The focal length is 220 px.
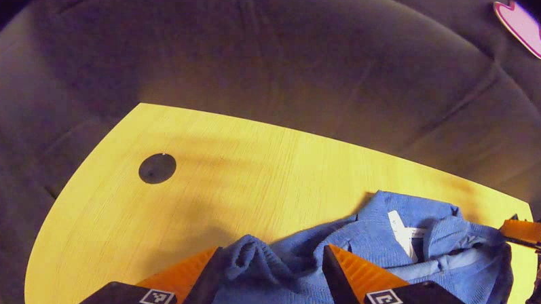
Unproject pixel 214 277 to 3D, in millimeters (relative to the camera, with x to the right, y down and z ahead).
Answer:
(-37, 89, 113)

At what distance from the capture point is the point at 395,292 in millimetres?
65

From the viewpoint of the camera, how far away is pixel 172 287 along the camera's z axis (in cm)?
8.0

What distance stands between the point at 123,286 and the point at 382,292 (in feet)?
0.406

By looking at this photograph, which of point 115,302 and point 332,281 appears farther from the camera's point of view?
point 332,281

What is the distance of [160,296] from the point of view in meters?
0.065

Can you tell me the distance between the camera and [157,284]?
0.265 feet

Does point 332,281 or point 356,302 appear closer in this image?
point 356,302

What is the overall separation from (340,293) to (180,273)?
0.093 metres

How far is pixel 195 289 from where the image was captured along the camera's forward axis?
0.084 metres

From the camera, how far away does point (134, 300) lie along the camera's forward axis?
0.057 m

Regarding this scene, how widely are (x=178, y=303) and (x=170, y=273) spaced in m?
0.035

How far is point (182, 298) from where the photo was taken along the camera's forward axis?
7.1cm

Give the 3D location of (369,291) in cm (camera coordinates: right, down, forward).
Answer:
(4.8, 7.4, 7.5)

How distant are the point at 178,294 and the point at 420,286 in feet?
0.383

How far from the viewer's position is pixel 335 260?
114 millimetres

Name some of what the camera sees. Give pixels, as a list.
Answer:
- white tag (399,233)
